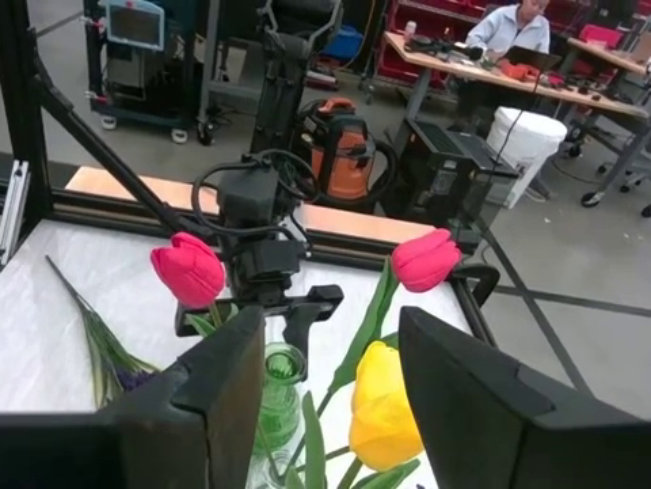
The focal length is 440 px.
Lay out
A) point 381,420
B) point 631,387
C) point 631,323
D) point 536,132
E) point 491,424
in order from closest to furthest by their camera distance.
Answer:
point 491,424
point 381,420
point 631,387
point 631,323
point 536,132

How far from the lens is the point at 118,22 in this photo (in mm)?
2227

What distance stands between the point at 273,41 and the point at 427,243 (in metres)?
0.312

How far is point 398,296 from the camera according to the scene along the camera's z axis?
2.470 feet

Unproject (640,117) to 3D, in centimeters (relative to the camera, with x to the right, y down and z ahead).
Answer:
(223.5, -90.3, 327.5)

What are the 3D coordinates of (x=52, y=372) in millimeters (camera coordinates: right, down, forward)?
(-316, 148, 480)

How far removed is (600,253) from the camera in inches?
117.37

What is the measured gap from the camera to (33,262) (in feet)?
1.956

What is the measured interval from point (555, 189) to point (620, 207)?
0.548m

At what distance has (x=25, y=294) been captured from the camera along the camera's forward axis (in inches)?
21.73

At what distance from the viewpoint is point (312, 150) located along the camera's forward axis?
2.176 m

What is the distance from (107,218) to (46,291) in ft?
0.567

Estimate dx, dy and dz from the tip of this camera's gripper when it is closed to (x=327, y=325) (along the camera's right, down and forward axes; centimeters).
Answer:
(-0.1, 10.2, 54.9)

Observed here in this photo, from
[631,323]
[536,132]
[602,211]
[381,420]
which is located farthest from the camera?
[602,211]

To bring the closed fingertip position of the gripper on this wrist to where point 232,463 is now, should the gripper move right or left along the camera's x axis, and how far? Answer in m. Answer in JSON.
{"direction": "left", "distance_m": 0.018}

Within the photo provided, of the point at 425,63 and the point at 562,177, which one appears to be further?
the point at 562,177

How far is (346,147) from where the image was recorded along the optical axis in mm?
2153

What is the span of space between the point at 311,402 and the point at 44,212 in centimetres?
61.9

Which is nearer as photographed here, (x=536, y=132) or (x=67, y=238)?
(x=67, y=238)

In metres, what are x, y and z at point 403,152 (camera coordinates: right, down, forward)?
(0.443, -0.528, 2.571)

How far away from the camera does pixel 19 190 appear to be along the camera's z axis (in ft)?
1.983

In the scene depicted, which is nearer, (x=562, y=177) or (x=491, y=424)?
(x=491, y=424)

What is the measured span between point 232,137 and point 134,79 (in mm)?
702

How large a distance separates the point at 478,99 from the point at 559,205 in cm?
102.2

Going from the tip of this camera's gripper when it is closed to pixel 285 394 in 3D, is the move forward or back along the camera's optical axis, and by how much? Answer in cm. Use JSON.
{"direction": "forward", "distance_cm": 29.5}

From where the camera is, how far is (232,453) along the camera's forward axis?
2.89 inches

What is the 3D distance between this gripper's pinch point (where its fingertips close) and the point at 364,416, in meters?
0.113
